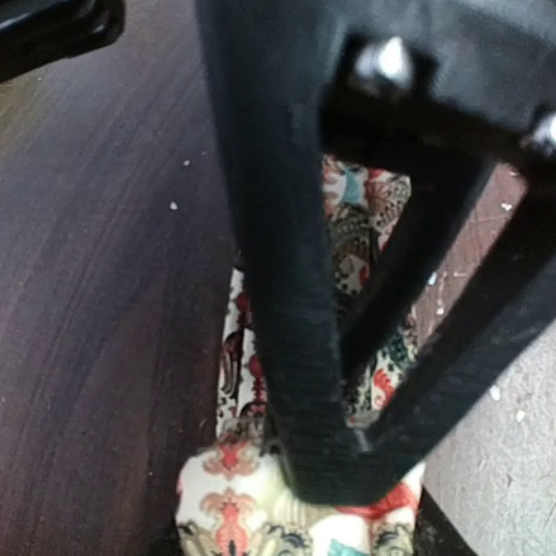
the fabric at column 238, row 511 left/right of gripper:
Left
